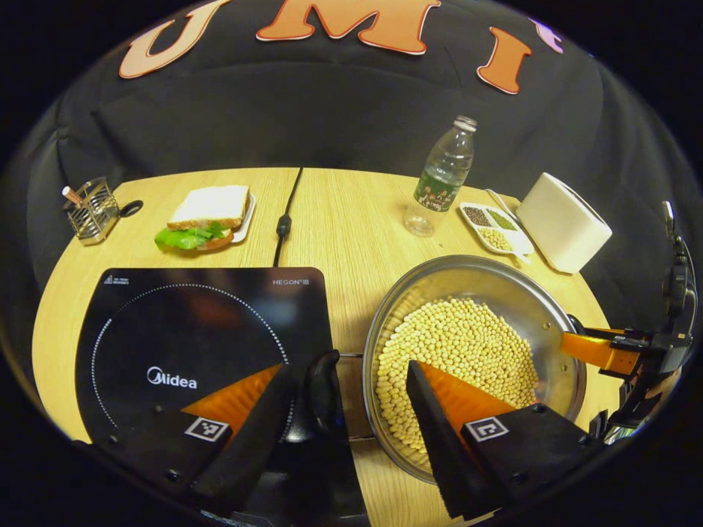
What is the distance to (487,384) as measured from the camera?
193 millimetres

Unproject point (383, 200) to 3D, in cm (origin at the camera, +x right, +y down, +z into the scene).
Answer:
(5.7, -12.8, 41.7)

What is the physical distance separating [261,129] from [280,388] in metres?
0.53

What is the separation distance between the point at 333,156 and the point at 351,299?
0.40 m

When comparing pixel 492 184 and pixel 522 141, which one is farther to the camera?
pixel 492 184

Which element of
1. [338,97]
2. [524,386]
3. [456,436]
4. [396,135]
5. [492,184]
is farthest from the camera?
[492,184]

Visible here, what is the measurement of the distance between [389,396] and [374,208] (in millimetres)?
319

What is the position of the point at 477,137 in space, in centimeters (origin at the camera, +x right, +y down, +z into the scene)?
(32.0, -36.4, 47.2)

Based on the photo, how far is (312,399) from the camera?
142 millimetres

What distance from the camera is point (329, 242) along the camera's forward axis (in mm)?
320

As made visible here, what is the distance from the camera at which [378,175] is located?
486mm

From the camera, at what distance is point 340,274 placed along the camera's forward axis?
28.6 cm

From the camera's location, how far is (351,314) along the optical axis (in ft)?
0.82

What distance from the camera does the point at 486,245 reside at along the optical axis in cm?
35.7

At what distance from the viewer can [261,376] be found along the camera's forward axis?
12.1 centimetres

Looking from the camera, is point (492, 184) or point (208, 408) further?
point (492, 184)

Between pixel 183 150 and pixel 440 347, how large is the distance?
0.67m

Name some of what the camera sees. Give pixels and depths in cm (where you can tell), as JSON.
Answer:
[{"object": "black induction cooktop", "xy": [196, 331], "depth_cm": 16.0}, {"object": "wire rack", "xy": [92, 211]}, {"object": "steel pot", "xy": [506, 282], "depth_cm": 24.6}, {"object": "white toaster", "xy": [562, 223]}, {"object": "plate", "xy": [243, 226], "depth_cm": 30.1}, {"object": "clear bottle", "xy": [443, 177]}]
